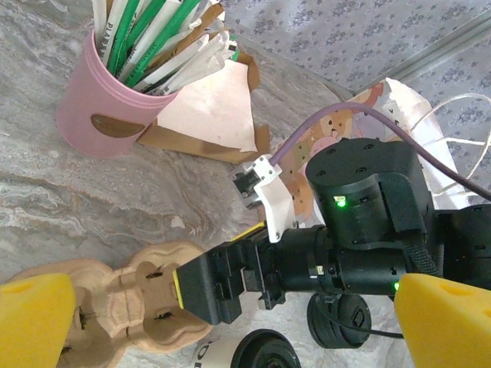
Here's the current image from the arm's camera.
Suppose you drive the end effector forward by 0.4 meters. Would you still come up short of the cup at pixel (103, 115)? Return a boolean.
false

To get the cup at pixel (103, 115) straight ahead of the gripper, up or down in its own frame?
down

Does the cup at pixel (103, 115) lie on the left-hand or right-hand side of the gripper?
left

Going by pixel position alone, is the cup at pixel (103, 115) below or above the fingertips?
above

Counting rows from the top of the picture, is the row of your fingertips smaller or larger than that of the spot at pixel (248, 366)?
smaller

